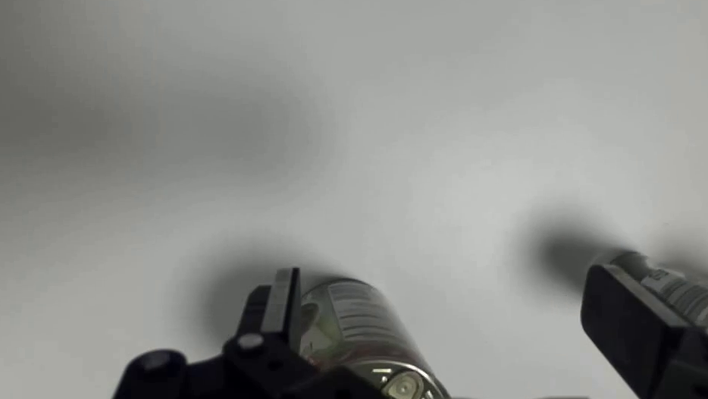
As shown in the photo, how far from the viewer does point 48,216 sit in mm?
284

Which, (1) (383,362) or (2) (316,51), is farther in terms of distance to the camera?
(2) (316,51)

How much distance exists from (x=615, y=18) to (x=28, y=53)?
325 mm

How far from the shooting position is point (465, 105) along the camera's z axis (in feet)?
1.01

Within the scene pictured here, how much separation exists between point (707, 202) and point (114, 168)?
36.5 cm

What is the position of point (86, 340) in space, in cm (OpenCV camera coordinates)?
(-15.7, 8.3, 29.7)

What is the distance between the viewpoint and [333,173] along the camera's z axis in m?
0.30

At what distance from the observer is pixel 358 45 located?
292mm

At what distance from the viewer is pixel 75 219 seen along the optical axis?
0.29m

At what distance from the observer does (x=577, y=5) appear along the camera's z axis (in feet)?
1.00

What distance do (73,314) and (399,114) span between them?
0.725 ft

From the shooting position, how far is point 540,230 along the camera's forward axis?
1.074 feet

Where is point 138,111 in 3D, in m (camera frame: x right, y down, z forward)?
(-0.117, -0.048, 0.282)

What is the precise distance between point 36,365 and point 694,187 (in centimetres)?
41.9

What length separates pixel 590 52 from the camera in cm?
31.2

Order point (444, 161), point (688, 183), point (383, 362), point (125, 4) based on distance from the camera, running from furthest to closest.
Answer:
1. point (688, 183)
2. point (444, 161)
3. point (125, 4)
4. point (383, 362)

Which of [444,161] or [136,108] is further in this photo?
[444,161]

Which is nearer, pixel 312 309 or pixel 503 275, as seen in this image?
pixel 312 309

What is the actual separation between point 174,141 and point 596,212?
0.26 meters

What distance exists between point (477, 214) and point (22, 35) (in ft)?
0.88

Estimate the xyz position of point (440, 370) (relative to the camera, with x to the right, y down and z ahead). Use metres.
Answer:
(0.056, 0.112, 0.334)

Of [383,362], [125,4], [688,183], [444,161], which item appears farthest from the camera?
[688,183]

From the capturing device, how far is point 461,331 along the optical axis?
332 mm
